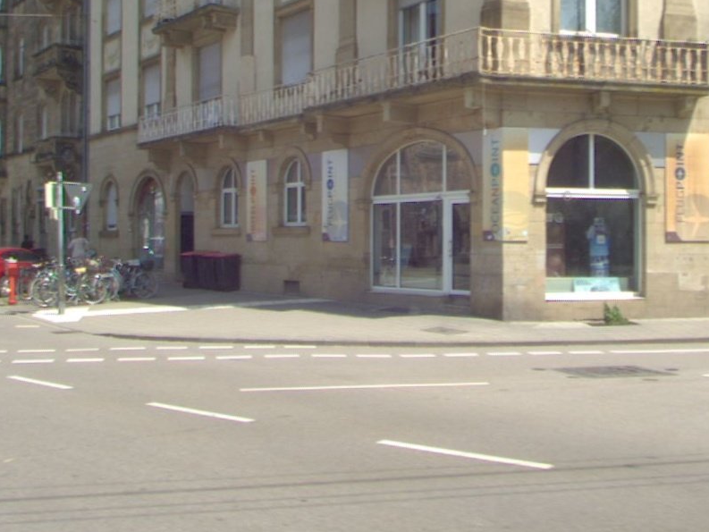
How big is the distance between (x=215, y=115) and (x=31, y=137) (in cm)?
1993

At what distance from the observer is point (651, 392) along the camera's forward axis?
9617 mm

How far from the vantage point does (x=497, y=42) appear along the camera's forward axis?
17.0m

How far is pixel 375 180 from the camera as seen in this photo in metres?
21.2

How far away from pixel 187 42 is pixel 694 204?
17.1 m

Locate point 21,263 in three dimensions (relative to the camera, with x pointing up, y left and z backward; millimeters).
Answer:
(95, 9733, -26090)

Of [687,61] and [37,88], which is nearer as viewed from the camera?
[687,61]

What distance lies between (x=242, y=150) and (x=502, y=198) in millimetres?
10270

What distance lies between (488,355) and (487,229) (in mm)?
4735

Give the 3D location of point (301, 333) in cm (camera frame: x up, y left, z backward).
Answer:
(-115, 94, -1575)

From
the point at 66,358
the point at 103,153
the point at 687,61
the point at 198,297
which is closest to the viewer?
the point at 66,358

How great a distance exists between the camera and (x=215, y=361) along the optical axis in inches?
488

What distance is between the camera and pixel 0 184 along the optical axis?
45.4 m

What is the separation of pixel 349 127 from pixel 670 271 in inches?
325

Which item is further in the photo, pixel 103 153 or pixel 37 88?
pixel 37 88

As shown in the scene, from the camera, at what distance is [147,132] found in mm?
29684

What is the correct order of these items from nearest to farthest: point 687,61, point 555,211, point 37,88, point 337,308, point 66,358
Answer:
point 66,358 → point 687,61 → point 337,308 → point 555,211 → point 37,88

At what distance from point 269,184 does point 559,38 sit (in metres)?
10.1

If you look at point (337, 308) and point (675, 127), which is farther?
point (337, 308)

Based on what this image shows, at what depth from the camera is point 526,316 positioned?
1771 cm

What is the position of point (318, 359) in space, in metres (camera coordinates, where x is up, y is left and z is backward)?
(-1.29, 0.50, -12.61)

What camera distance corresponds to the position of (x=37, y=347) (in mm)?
14226

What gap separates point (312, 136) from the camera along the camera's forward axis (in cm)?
2285
